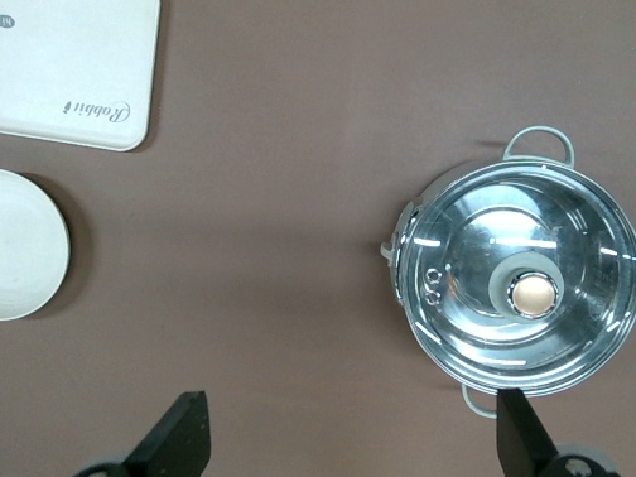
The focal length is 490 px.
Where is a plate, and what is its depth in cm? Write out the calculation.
Position in the image: (22, 225)
Edges: (23, 178), (23, 316)
Apparent size = 316 - 178 = 138 px
Physical size ≈ 17.9 cm
Depth = focal length · physical size / apparent size = 490 · 17.9 / 138 = 63.6 cm
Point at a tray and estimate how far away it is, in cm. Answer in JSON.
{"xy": [67, 29], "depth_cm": 60.9}
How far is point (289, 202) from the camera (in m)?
0.620
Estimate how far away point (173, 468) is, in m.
0.124
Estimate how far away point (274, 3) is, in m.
0.596
